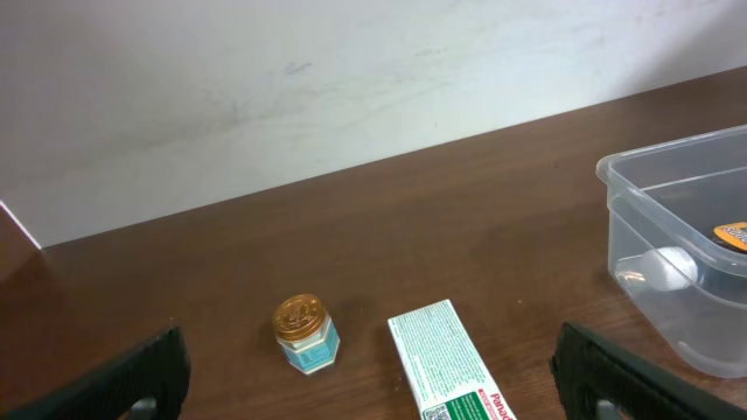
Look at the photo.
Q: Which is closer to the manipulator's fingertips, the gold lid at (299,315) or the box at (458,394)? Answer in JSON.
A: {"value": "box"}
Q: Is the gripper to the left of the container at (675,181) in the image? Answer in JSON.
A: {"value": true}
Q: How far left or right of the fingertips is the jar? (Unit: cm) Answer in JSON. Count right as positive.
A: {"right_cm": -4.8}
Q: If we only count the gripper's forward direction, how far is the jar from the fingertips? (Unit: cm) Answer in JSON.
A: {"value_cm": 13.6}
